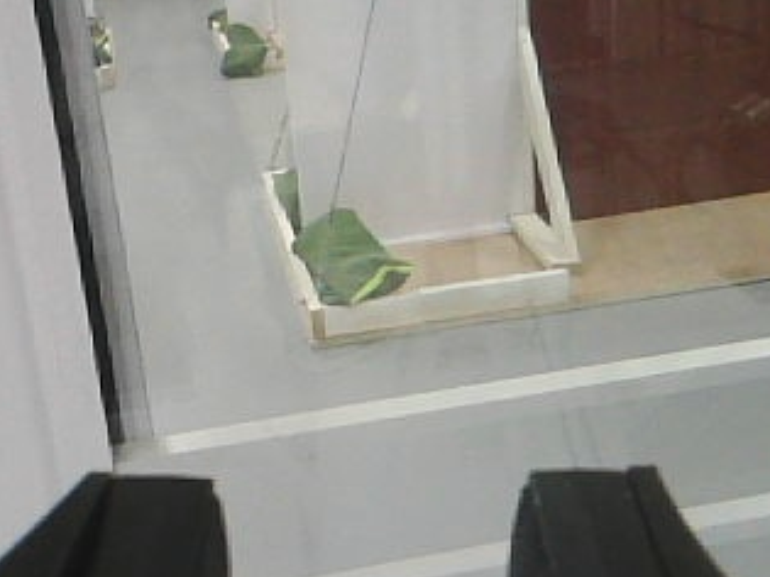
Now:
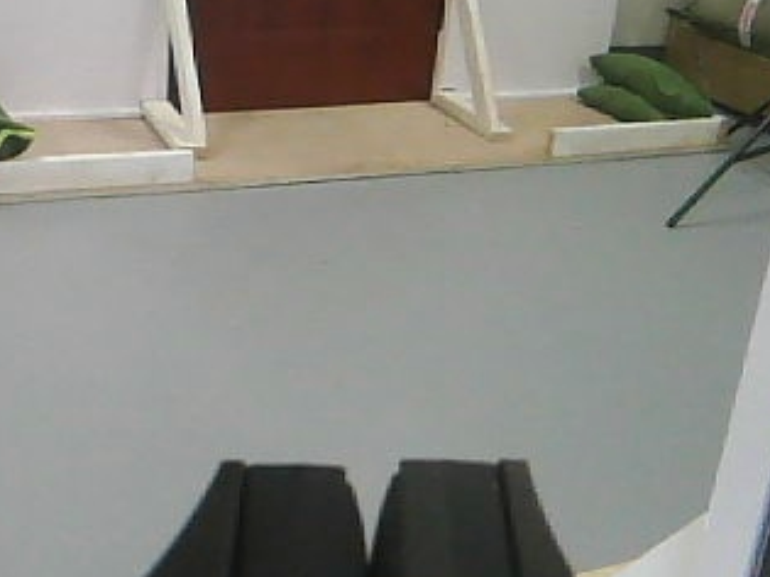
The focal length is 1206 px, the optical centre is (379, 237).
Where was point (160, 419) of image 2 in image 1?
out of view
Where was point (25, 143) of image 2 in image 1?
[404, 276]
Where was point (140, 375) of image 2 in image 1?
hidden
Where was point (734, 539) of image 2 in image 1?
out of view
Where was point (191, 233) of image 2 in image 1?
[575, 360]
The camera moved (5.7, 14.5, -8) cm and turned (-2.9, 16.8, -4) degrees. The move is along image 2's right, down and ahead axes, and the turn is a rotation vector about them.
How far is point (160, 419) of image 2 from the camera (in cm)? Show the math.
Same point in image 1: out of view, so can't triangulate
Depth ≈ 203.2 cm
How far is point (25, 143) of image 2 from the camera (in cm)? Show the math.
Same point in image 1: (404, 276)
Lens distortion: small
Corrected for the turn = (404, 276) rotated by (2.9, -16.8, 4) degrees = (42, 204)
Parallax in y = 204 - 143 = 61 px
Pixels from centre = 204 - 237 = -33 px
Depth = (focal length · move down - pixels from centre · move ahead) / parallax = (1206 · 14.5 - (-33) · (-8)) / 61 = (17487 - 264) / 61 = 17223 / 61 = 282.3 cm
